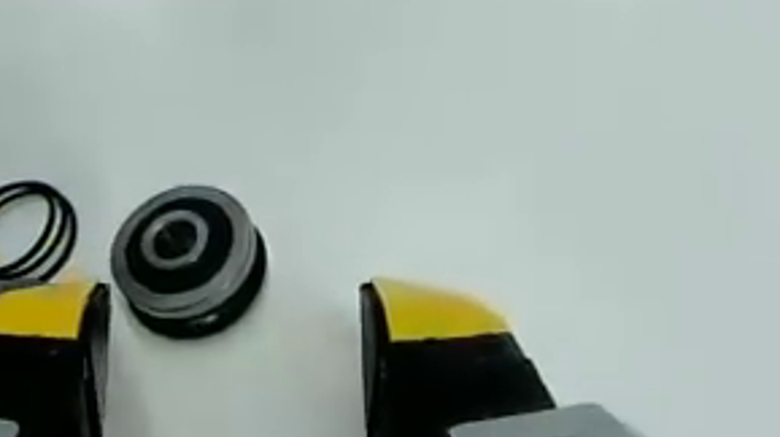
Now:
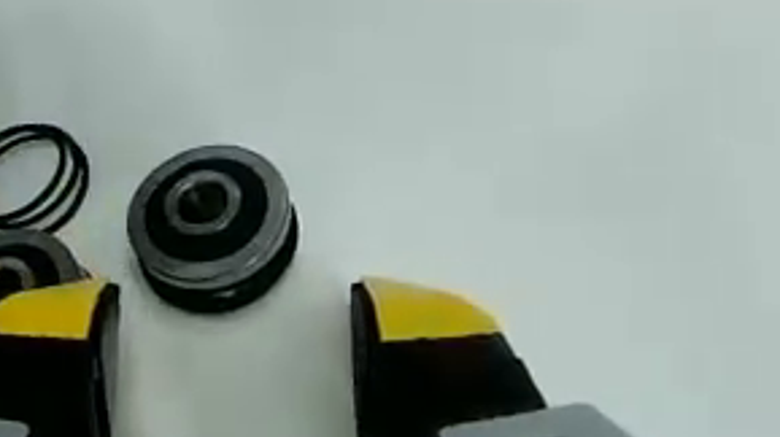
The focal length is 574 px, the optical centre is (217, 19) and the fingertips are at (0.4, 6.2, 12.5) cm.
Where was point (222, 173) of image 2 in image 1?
[191, 212]
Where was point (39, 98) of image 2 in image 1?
[28, 149]
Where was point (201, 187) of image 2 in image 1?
[172, 226]
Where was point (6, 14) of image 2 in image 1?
out of view
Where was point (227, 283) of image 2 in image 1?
[203, 311]
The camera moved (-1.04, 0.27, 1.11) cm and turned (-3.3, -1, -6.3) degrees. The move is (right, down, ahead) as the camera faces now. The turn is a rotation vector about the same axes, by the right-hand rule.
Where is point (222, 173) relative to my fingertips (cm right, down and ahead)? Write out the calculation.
Same point in image 1: (191, 212)
Lens distortion: too large to triangulate
Depth by eye: about 14.0 cm
Right of the camera = (x - centre x) * depth / focal length = (222 - 217) * 14.0 / 574 = 0.1 cm
Down from the camera = (y - centre y) * depth / focal length = (173 - 19) * 14.0 / 574 = 3.8 cm
From the fingertips = (right, down, depth) - fingertips = (0.1, 3.8, 14.0) - (0.4, 6.2, 12.5) = (-0.3, -2.4, 1.5) cm
Would closing now pinch that exact spot? no
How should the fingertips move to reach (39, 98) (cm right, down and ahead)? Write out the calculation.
Same point in image 1: (28, 149)
Lens distortion: too large to triangulate
Depth by eye: about 21.1 cm
Right of the camera: about -6.8 cm
Down from the camera: about 3.0 cm
From the fingertips = (right, down, depth) - fingertips = (-6.8, 3.0, 21.1) - (0.4, 6.2, 12.5) = (-7.2, -3.2, 8.6) cm
Would closing now pinch that exact spot? no
